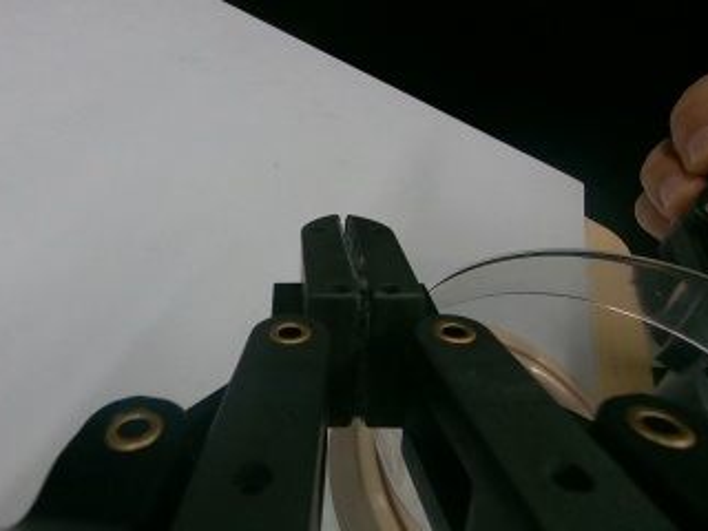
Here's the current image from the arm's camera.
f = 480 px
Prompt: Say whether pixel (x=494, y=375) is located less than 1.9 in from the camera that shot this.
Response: No

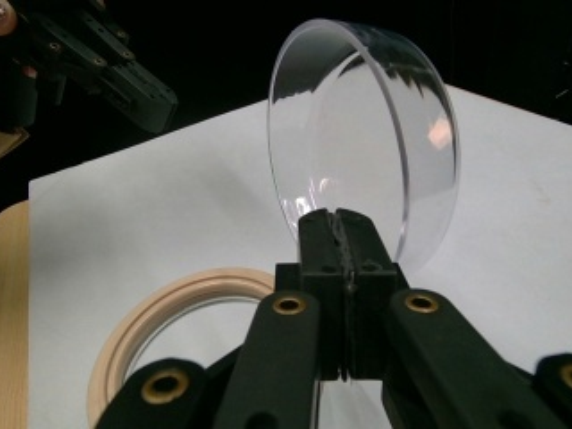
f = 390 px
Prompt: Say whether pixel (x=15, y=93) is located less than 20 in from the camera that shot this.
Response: Yes

